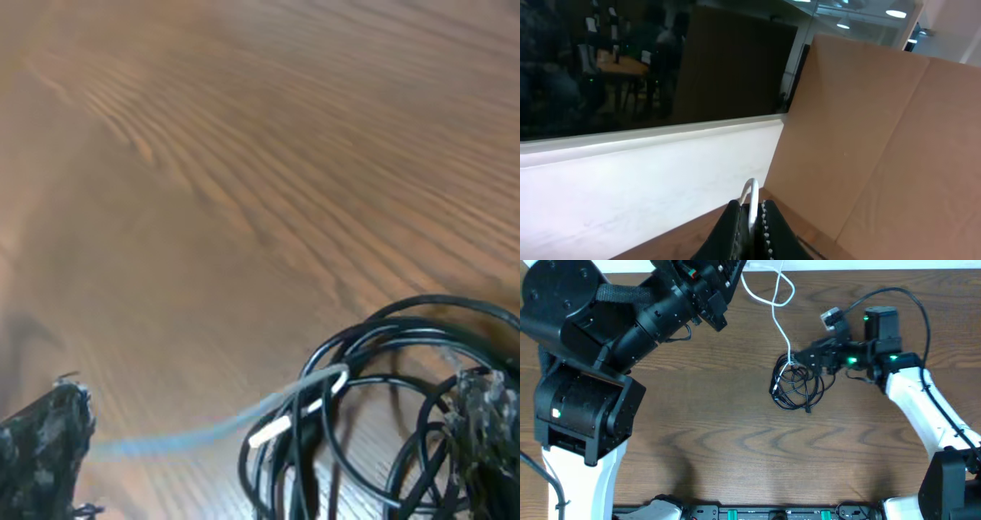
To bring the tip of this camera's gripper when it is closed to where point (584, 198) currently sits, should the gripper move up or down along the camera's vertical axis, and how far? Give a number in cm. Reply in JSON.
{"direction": "down", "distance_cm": 12.3}

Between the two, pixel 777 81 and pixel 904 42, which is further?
pixel 904 42

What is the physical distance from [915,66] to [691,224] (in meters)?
0.924

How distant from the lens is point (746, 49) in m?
0.806

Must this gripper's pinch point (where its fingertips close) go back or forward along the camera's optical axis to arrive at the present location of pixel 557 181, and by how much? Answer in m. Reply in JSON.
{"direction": "forward", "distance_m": 0.376}

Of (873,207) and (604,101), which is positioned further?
(873,207)

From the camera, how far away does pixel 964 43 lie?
8.219ft

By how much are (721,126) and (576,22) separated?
47.5cm

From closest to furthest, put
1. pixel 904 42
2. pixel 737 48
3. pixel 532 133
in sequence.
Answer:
1. pixel 532 133
2. pixel 737 48
3. pixel 904 42

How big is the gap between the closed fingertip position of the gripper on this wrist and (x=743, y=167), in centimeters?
89.5

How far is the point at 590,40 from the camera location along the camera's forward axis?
47.2 cm

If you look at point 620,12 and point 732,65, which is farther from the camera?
point 732,65

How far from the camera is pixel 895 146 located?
79.0 centimetres

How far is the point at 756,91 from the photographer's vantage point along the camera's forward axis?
93.5 cm

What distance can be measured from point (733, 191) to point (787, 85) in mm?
533

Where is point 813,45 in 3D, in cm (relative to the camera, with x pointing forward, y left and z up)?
(92.8, -24.4, 33.5)

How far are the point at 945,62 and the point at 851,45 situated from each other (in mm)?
283

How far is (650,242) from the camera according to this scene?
0.744m

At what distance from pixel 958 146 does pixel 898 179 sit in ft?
0.646

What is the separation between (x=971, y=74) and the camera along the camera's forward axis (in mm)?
650

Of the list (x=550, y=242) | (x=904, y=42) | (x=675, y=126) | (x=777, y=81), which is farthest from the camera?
(x=904, y=42)

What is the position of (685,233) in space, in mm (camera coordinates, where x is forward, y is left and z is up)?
(814, 234, -358)

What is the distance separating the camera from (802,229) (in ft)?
3.277

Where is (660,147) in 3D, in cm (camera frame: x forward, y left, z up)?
(62.7, 24.5, -4.7)

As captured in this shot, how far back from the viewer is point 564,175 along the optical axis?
47.8 cm

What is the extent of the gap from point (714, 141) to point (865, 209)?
622mm

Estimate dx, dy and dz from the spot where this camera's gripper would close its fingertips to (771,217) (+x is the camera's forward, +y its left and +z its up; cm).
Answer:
(-1.8, -0.7, 0.5)
